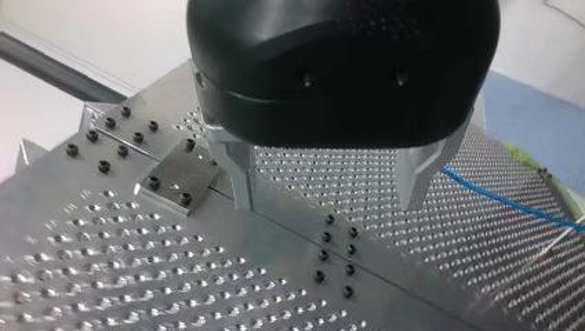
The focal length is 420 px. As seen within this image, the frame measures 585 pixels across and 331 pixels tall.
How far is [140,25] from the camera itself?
1.60m

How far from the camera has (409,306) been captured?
0.41 m

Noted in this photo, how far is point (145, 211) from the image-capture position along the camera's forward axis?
344 millimetres

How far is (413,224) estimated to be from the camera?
54.1 centimetres

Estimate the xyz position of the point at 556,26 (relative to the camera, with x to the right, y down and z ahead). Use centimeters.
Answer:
(93.3, -54.6, 150.8)

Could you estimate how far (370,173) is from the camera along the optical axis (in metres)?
0.60

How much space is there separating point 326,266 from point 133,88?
1575mm

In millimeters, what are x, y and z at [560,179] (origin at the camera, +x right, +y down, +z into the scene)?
(688, 4, 1098)

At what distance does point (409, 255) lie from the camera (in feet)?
1.58

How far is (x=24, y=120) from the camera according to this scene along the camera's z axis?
4.437 ft

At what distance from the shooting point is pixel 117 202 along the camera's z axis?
33.9cm

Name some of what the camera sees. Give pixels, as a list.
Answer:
- blue cable (504,200)

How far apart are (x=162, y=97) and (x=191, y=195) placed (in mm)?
171

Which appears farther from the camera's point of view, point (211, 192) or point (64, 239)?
point (211, 192)

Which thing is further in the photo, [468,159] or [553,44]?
[553,44]

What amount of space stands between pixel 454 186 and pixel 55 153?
58.9 centimetres

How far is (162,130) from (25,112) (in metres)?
1.22

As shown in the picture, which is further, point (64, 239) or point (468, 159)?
point (468, 159)
